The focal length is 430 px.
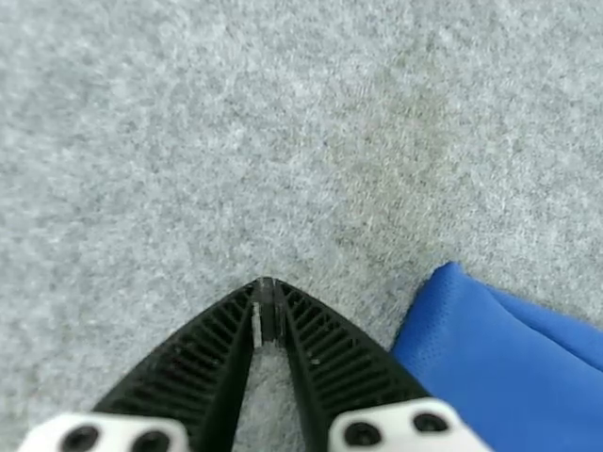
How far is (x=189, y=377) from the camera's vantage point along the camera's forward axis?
87 mm

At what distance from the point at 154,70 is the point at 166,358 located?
75 millimetres

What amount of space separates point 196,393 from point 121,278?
0.144 ft

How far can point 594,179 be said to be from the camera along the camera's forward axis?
173 millimetres

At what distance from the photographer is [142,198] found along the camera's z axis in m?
0.12

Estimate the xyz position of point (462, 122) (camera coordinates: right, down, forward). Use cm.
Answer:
(6.0, -3.4, 15.0)

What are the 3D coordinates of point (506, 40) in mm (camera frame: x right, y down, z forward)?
(79, -66, 157)

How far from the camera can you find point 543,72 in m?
0.16

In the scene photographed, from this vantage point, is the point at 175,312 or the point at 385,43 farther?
the point at 385,43

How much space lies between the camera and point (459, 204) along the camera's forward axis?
150mm

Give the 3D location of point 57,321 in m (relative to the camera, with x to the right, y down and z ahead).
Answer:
(-0.058, 0.025, 0.108)

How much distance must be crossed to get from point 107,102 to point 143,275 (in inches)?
1.83

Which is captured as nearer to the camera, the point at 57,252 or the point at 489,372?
the point at 57,252

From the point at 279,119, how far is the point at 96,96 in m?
0.05

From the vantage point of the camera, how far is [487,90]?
0.506ft

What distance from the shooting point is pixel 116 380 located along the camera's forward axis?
113 millimetres

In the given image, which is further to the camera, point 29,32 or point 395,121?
point 395,121

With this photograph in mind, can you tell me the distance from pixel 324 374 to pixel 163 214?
6.0cm

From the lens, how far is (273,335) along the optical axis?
0.381 ft

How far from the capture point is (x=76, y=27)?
0.11 m

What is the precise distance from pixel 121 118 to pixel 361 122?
71 millimetres
